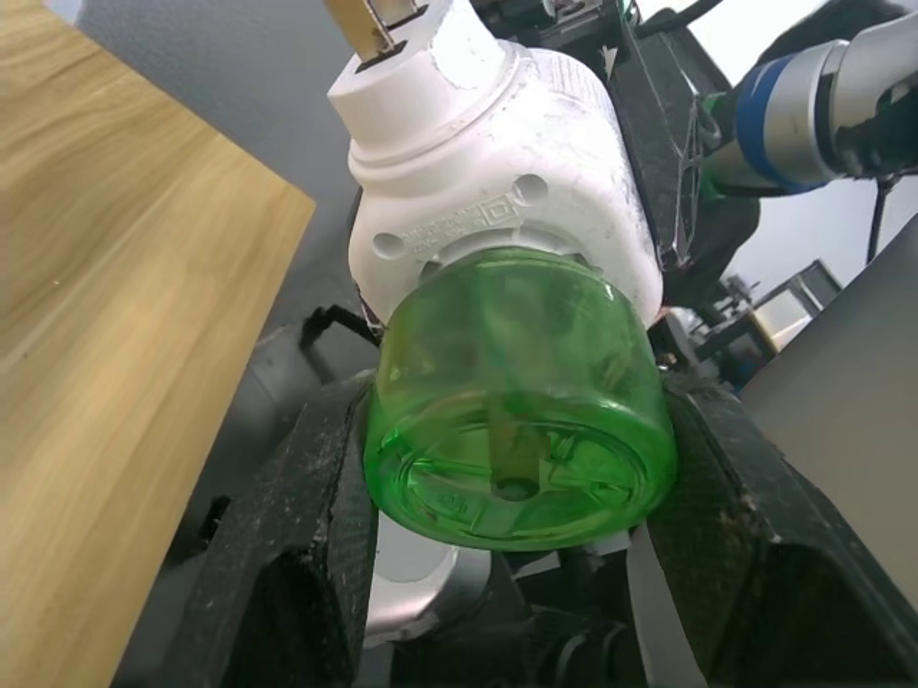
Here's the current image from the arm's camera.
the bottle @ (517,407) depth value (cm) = 6.7
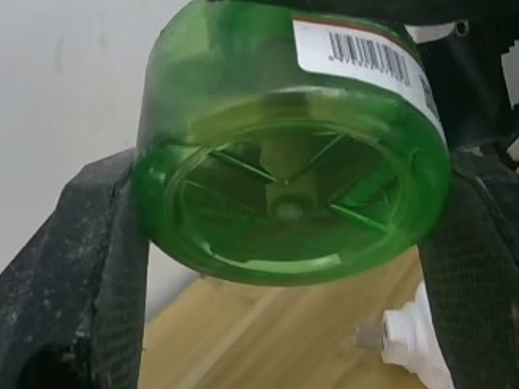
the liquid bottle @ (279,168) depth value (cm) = 8.2
